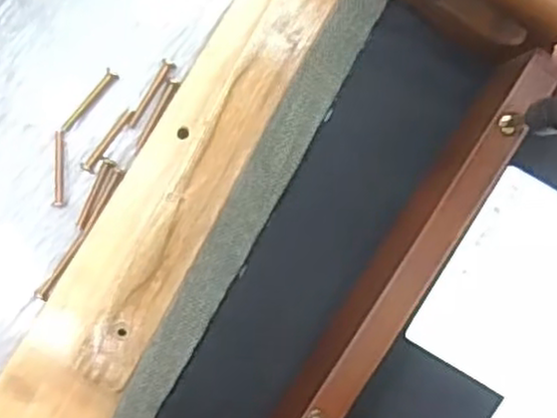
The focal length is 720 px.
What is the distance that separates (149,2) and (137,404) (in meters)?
0.264

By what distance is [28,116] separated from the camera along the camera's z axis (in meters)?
0.476

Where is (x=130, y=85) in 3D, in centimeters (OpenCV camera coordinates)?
(-10.1, -8.4, 48.5)

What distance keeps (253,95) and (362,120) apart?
0.067 metres

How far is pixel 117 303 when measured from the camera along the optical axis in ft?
1.448

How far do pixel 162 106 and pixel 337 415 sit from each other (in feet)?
0.752

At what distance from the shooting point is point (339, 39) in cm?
44.4

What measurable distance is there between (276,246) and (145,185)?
0.337ft

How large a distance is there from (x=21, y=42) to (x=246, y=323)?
24.1 centimetres

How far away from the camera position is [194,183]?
447 mm

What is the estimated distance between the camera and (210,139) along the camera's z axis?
0.448 metres

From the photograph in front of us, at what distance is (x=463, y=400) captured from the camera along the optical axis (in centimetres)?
45.0

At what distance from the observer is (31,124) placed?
18.78 inches

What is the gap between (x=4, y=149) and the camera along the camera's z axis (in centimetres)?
47.6

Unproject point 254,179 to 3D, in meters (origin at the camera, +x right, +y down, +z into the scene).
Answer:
(-0.015, -0.018, 0.436)

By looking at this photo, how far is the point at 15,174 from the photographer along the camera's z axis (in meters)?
0.477

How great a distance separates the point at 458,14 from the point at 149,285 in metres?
0.239

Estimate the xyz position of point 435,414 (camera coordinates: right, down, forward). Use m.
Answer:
(0.092, 0.123, 0.448)
